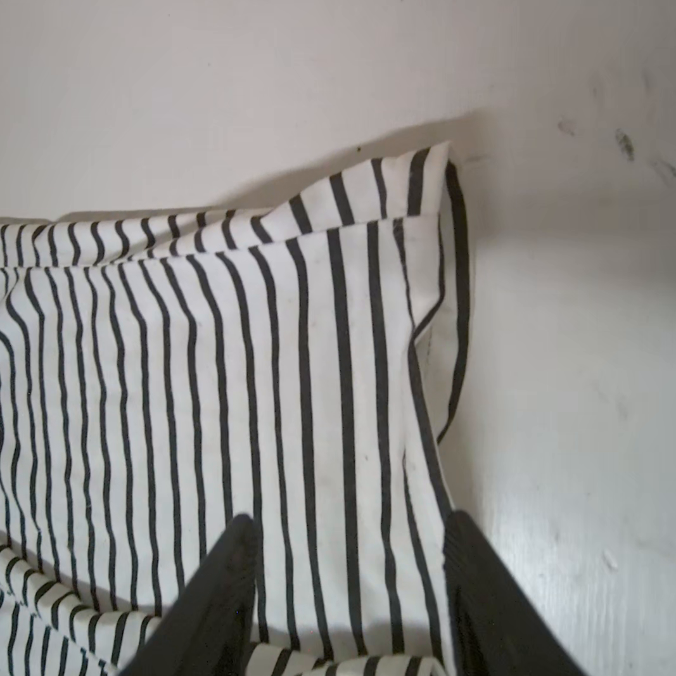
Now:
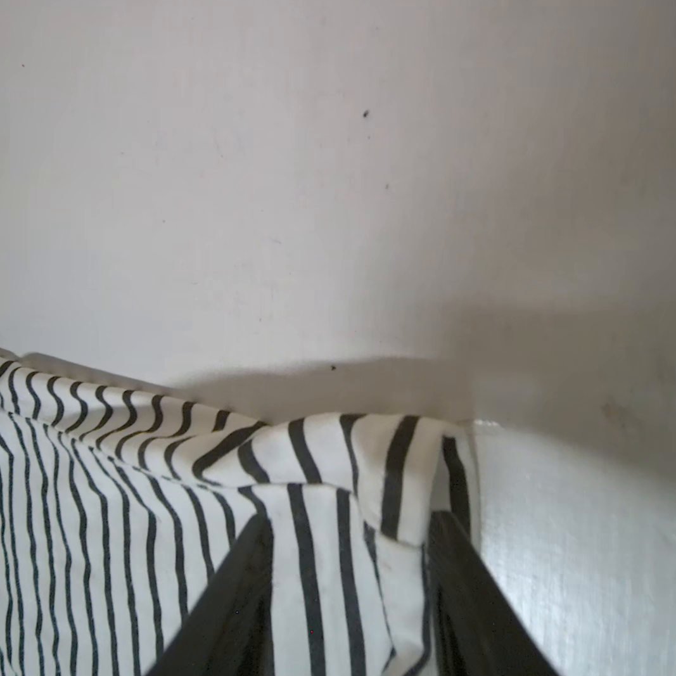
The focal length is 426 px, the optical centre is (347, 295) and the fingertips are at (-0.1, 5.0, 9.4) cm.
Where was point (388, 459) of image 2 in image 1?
[412, 163]
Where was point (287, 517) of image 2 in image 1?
[325, 261]
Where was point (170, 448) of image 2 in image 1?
[226, 219]
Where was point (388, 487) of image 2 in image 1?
[412, 184]
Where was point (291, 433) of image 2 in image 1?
[331, 180]
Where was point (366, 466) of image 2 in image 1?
[394, 175]
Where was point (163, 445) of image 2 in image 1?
[219, 224]
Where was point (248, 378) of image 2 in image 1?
[284, 178]
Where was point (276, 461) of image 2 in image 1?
[319, 208]
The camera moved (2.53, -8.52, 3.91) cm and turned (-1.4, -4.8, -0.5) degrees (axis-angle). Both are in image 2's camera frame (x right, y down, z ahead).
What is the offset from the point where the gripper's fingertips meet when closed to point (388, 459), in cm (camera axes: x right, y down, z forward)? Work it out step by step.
Same point in image 1: (412, 163)
Lens distortion: small
Corrected for the turn = (412, 163) rotated by (1.4, 4.8, 0.5) degrees = (451, 150)
Parallax in y = 150 - 459 = -309 px
Pixels from centre = 150 - 295 = -145 px
Depth = (focal length * move down - pixels from centre * move ahead) / parallax = (426 * (-8.52) - (-145) * 3.91) / (-309) = (-3629.52 - (-566.95)) / (-309) = -3062.57 / (-309) = 9.9 cm
Right of the camera ~ 1.0 cm
Down from the camera ~ 3.6 cm
From the fingertips = (right, down, depth) - fingertips = (1.0, 3.6, 9.9) - (-0.1, 5.0, 9.4) = (1.1, -1.4, 0.5) cm
If I closed now, would that point be between the fingertips? maybe
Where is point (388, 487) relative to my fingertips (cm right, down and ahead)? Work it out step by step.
Same point in image 1: (412, 184)
Lens distortion: small
Corrected for the turn = (412, 184) rotated by (1.4, 4.8, 0.5) degrees = (451, 172)
Parallax in y = 172 - 487 = -315 px
Pixels from centre = 172 - 295 = -123 px
Depth = (focal length * move down - pixels from centre * move ahead) / parallax = (426 * (-8.52) - (-123) * 3.91) / (-315) = (-3629.52 - (-480.93)) / (-315) = -3148.59 / (-315) = 10.0 cm
Right of the camera ~ 1.0 cm
Down from the camera ~ 4.2 cm
From the fingertips = (right, down, depth) - fingertips = (1.0, 4.2, 10.0) - (-0.1, 5.0, 9.4) = (1.1, -0.8, 0.6) cm
If I closed now, would that point be between the fingertips? maybe
